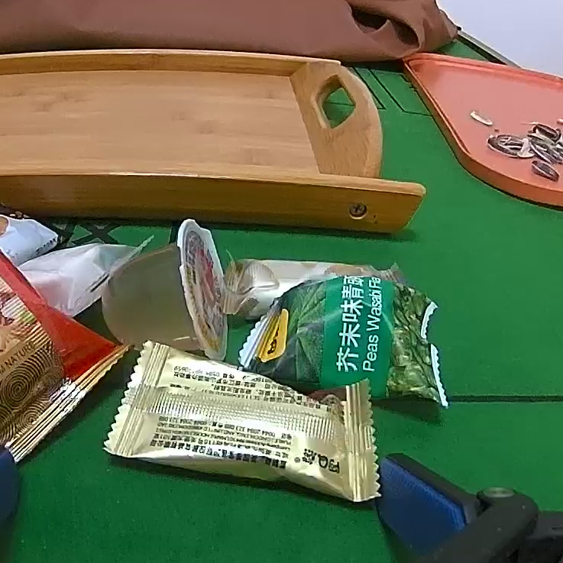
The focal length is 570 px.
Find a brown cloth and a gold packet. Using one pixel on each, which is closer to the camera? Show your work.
Brown cloth: pixel (116, 11), depth ≈ 53.3 cm
Gold packet: pixel (247, 422), depth ≈ 16.1 cm
Depths: 16.1 < 53.3
Closer: gold packet
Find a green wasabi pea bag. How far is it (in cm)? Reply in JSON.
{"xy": [352, 338], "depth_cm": 18.2}
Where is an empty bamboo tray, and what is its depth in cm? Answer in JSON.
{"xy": [100, 133], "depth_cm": 33.7}
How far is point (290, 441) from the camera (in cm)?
15.6
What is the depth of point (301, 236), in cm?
26.4
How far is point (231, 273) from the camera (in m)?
0.209
